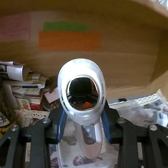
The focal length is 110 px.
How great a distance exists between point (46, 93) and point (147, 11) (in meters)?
0.33

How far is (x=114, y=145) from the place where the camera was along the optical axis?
0.26 metres

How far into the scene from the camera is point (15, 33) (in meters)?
0.26

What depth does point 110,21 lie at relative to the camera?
313 millimetres

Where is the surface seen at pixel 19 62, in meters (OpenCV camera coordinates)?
(-0.219, -0.068, 0.315)

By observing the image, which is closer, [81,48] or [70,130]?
[70,130]

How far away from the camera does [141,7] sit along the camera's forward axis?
128 millimetres

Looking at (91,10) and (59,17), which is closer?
(91,10)

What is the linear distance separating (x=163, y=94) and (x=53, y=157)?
50.4 cm

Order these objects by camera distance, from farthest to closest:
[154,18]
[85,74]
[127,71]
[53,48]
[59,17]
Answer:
[127,71], [53,48], [59,17], [154,18], [85,74]

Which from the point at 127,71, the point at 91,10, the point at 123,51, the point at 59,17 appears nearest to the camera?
the point at 91,10

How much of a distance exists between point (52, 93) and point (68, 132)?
12.5cm

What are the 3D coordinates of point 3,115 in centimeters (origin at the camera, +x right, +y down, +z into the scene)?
(-18.3, 7.8, 18.7)

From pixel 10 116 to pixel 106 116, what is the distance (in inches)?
9.51

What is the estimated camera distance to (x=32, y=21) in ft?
0.86

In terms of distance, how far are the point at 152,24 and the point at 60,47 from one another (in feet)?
1.14

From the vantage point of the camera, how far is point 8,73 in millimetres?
209

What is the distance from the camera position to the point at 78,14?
284mm

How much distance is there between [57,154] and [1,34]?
39.5 centimetres

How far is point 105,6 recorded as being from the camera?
175 mm

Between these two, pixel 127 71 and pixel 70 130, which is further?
pixel 127 71

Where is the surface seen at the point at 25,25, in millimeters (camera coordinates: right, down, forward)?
(-185, -176, 262)

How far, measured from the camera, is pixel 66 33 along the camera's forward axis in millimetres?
307
